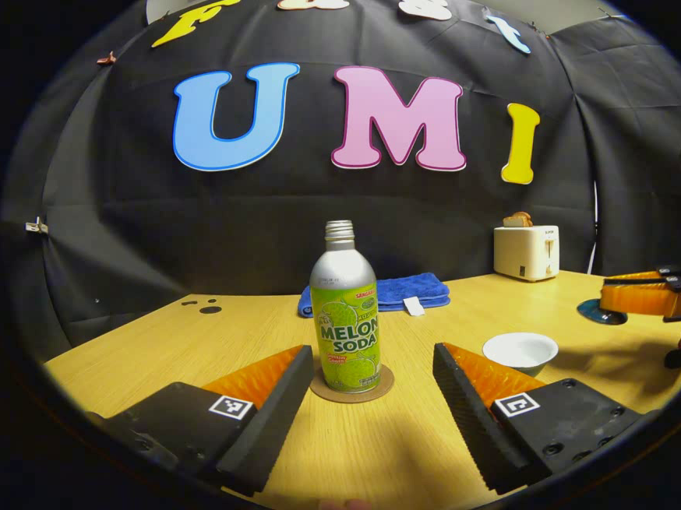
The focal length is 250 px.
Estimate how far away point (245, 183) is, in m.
0.504
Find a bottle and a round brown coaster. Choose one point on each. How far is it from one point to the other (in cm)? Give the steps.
Bottle: at (342, 277), depth ≈ 20.1 cm
Round brown coaster: at (345, 398), depth ≈ 20.5 cm
Gap in the image plane ≈ 15.1 cm
Depth gap = 20.5 − 20.1 = 0.4 cm
Total distance = √(gap in the image plane² + depth gap²) = √(15.1² + 0.4²) = 15.1 cm
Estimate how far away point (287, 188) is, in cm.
53.0
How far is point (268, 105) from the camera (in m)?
0.469
